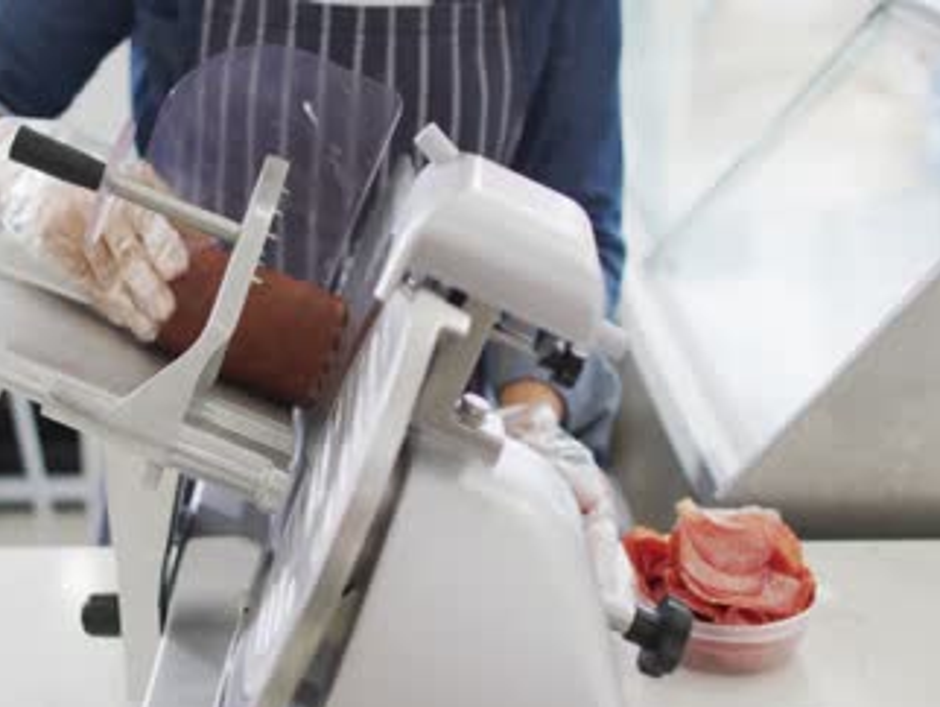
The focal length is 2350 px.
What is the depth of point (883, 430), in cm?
222.3
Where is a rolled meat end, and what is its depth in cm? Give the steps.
Location: (264, 331)
Edge pixels: (170, 284), (331, 363)
Size in pixels = sqrt((331 - 170)^2 + (363 - 284)^2) = 179 px
True size: about 12.9 cm
Depth = focal length * true size / size in pixels = 2350 * 12.9 / 179 = 169.4 cm
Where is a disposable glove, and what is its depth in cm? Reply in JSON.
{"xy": [74, 226], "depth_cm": 170.9}
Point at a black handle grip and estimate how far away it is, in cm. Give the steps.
Location: (56, 159)
Edge pixels: (13, 141), (103, 176)
Size in pixels = sqrt((103 - 13)^2 + (176 - 141)^2) = 97 px
True size: about 6.6 cm
Depth = focal length * true size / size in pixels = 2350 * 6.6 / 97 = 159.9 cm
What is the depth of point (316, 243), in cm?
184.3
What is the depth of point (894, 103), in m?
2.63
